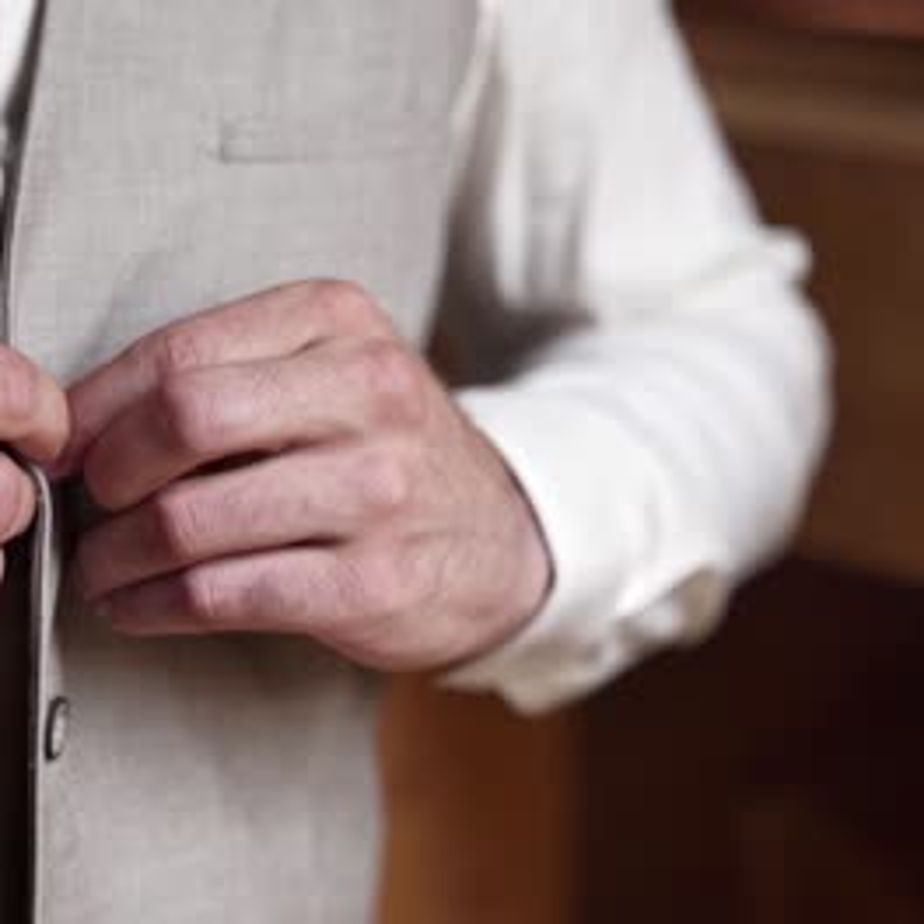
Q1. Set the gripper width for the shirt cuff @ [589, 554]: how wide is it?
(a) 2.4 inches
(b) 3.4 inches
A1. b

